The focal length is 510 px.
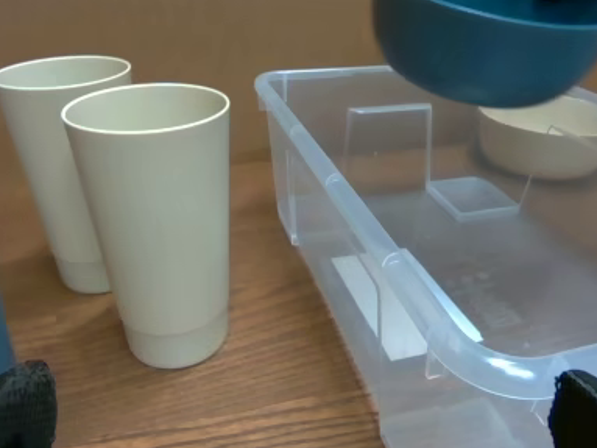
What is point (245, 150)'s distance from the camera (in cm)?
62.8

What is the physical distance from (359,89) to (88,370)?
13.19 inches

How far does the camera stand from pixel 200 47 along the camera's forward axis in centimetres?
55.3

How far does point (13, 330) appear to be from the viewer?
36.9cm

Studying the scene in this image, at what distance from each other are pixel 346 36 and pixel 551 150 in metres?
0.261

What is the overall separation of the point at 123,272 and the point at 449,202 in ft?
1.146

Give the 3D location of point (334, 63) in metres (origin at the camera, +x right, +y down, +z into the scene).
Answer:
(0.043, -0.191, 0.595)

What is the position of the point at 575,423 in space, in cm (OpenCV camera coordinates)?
(4.9, 3.5, 8.8)

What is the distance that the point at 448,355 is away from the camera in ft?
0.570

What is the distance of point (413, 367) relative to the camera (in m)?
0.234

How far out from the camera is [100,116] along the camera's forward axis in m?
0.302

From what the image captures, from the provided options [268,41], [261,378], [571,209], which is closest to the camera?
[261,378]

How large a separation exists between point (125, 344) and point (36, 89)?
177 millimetres

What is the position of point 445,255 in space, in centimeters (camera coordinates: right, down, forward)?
(12.9, 2.7, 44.5)

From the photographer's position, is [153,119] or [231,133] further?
[231,133]

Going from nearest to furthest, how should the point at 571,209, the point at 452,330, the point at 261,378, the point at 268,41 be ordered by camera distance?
the point at 452,330
the point at 261,378
the point at 571,209
the point at 268,41

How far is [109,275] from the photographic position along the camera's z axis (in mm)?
313

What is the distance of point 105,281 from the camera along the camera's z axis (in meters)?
0.399

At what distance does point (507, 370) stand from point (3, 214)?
0.509 metres

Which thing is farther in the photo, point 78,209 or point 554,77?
point 78,209

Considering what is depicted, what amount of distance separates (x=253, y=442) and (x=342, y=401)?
6.0 centimetres

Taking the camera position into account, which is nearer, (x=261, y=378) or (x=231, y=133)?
(x=261, y=378)

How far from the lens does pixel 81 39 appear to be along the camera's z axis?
1.713 feet
